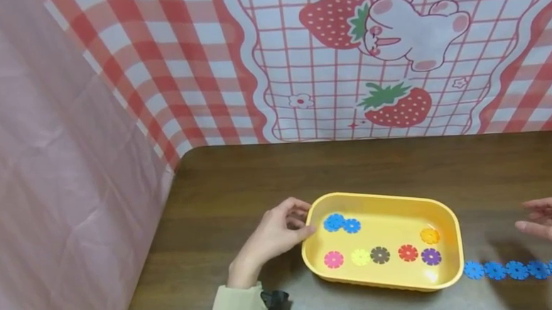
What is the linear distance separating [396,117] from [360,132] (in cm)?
8.7

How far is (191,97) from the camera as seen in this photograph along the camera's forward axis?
68.4 centimetres

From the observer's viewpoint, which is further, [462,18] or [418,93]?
[418,93]

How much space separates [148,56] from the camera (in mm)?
600

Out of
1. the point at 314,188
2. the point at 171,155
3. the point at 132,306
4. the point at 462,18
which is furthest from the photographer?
the point at 171,155

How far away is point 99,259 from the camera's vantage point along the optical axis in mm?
531

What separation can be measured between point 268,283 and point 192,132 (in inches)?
15.50

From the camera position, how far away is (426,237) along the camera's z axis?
574 millimetres

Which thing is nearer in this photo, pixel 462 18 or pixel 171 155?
pixel 462 18

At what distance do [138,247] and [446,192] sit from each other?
0.568m

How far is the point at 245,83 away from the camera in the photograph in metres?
0.638

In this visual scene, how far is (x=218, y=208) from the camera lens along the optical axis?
0.681 m

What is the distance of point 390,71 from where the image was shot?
0.571 metres

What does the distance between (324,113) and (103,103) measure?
37.8 cm

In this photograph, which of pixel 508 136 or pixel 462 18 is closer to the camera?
pixel 462 18

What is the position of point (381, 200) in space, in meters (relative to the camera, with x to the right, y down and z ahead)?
(0.193, 0.092, 0.611)

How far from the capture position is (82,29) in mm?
499

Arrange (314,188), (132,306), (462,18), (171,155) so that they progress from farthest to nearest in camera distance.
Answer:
1. (171,155)
2. (314,188)
3. (132,306)
4. (462,18)

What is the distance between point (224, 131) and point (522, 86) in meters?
0.601

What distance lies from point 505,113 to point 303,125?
1.364 ft

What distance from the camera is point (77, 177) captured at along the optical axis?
48.1 cm

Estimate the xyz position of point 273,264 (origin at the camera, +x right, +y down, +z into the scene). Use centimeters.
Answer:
(-0.2, 20.7, 59.1)

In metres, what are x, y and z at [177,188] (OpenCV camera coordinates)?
(-0.200, 0.078, 0.741)
